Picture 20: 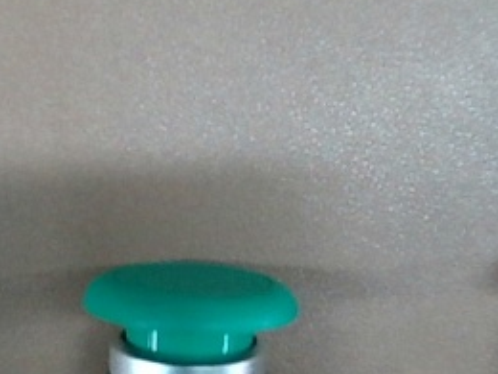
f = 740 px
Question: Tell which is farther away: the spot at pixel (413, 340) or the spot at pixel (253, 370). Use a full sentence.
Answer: Between the spot at pixel (253, 370) and the spot at pixel (413, 340), the one that lies farther from the camera is the spot at pixel (413, 340).

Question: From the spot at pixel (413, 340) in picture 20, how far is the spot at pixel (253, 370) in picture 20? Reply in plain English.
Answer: Straight-line distance, the spot at pixel (413, 340) in picture 20 to the spot at pixel (253, 370) in picture 20: 4.2cm.

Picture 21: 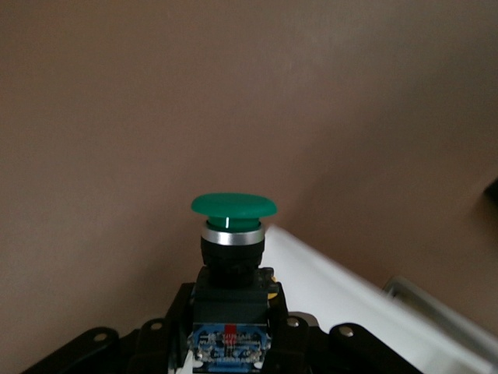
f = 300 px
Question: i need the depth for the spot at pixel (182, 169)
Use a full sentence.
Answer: The range from the camera to the spot at pixel (182, 169) is 31.7cm.

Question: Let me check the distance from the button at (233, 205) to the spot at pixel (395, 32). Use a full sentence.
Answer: distance from the button at (233, 205) to the spot at pixel (395, 32) is roughly 29.3cm

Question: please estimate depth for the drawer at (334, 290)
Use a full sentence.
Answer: The drawer at (334, 290) is at a depth of 34.2cm.

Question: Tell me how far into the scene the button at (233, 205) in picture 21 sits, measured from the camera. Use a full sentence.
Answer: The distance between the lens and the button at (233, 205) in picture 21 is 12.2cm.

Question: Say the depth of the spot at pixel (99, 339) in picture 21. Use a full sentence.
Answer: The distance from the camera to the spot at pixel (99, 339) in picture 21 is 10.5cm.

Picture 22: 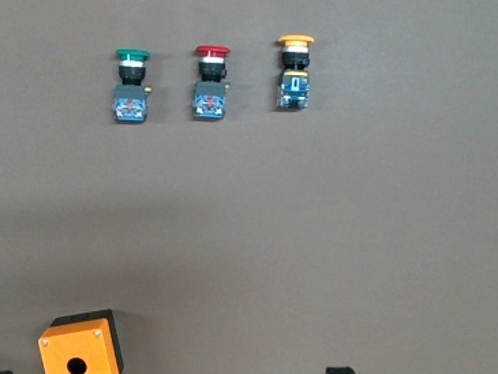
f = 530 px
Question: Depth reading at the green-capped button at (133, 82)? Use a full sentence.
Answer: The depth of the green-capped button at (133, 82) is 57.1cm.

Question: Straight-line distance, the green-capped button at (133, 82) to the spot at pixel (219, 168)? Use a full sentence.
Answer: Measured in 3D, the distance from the green-capped button at (133, 82) to the spot at pixel (219, 168) is 13.7cm.

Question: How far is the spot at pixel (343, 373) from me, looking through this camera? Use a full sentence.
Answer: By my estimate, the spot at pixel (343, 373) is 14.5cm from the camera.

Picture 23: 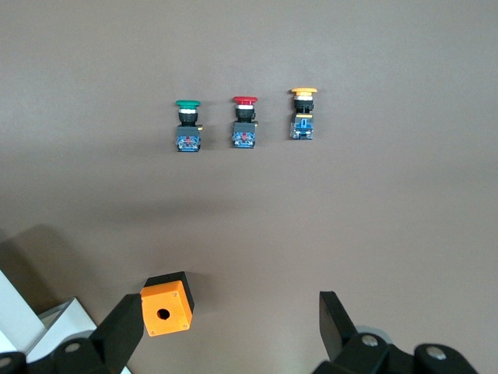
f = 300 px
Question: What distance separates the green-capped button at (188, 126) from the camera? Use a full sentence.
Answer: Looking through the camera, the green-capped button at (188, 126) is about 46.4cm away.

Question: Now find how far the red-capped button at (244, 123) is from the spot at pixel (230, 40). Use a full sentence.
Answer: Measured in 3D, the distance from the spot at pixel (230, 40) to the red-capped button at (244, 123) is 12.6cm.

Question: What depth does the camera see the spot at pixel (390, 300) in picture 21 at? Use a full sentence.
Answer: Along the camera's viewing axis, the spot at pixel (390, 300) in picture 21 is 33.5cm out.

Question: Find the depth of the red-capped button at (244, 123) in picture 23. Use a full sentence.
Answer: The camera depth at the red-capped button at (244, 123) in picture 23 is 46.0cm.

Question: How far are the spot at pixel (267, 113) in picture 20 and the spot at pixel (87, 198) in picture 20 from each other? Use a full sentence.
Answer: The distance separating the spot at pixel (267, 113) in picture 20 and the spot at pixel (87, 198) in picture 20 is roughly 4.0cm.

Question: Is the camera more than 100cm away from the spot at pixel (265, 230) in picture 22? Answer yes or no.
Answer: no

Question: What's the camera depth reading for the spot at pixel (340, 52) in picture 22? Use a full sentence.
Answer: Measured from the camera, the spot at pixel (340, 52) in picture 22 is 60.1cm away.

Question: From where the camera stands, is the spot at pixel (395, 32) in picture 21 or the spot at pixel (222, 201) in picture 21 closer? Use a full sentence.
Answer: Between the spot at pixel (395, 32) in picture 21 and the spot at pixel (222, 201) in picture 21, the lens is nearest to the spot at pixel (222, 201) in picture 21.

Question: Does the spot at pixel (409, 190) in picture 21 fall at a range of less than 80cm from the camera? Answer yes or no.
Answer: yes

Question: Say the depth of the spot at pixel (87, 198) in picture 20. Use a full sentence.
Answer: The camera depth at the spot at pixel (87, 198) in picture 20 is 14.9cm.

